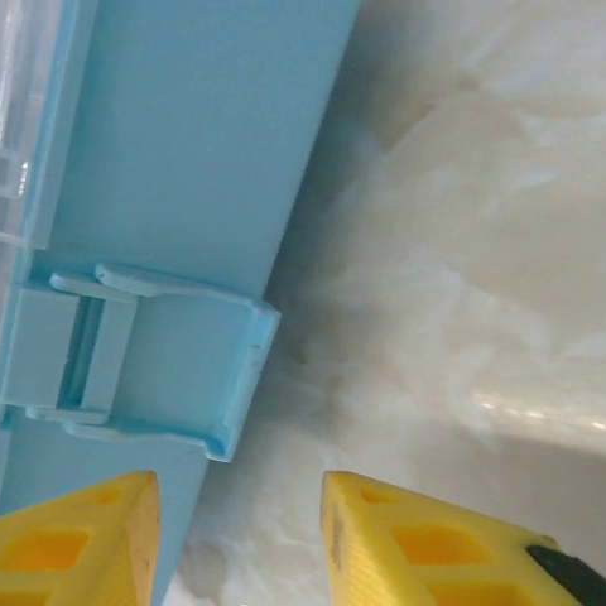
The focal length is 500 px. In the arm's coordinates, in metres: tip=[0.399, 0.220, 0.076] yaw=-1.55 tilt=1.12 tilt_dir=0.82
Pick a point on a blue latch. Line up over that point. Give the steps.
Blue latch: pixel (154, 365)
Going straight down, the gripper lands at: (441, 474)
Gap right in the picture ~ -0.038 m
Gap up in the picture ~ 0.029 m
Picture right, in the arm's axes = (cos(yaw), sin(yaw)) = (cos(-1.55), sin(-1.55)) = (0.021, -1.000)
Picture up, in the arm's axes = (-sin(yaw), cos(yaw)) = (1.000, 0.021)
Move = gap right * picture right + gap up * picture up = -0.038 * (0.021, -1.000) + 0.029 * (1.000, 0.021) = (0.028, 0.039) m
Goal = tip + move = (0.399, 0.220) + (0.028, 0.039) = (0.427, 0.259) m
Length of the move = sqrt(0.028**2 + 0.039**2) = 0.048 m
Already lined up (within 0.02 m)? 0.048 >= 0.02, so no
